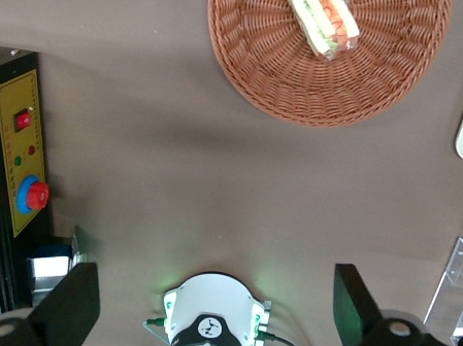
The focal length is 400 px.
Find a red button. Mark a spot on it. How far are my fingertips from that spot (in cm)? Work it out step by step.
Where the fingertips would meet: at (219, 269), depth ≈ 16.3 cm
Red button: at (38, 192), depth ≈ 60.1 cm
Forward = object depth − fingertip depth = 60.1 − 16.3 = 43.8 cm
Right of the fingertips ≈ -30.6 cm
Down from the fingertips ≈ 2.4 cm
Distance = √(forward² + right² + down²) = √(43.8² + (-30.6)² + 2.4²) = 53.5 cm
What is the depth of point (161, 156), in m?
0.641
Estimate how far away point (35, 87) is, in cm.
58.4
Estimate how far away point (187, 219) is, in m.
0.687
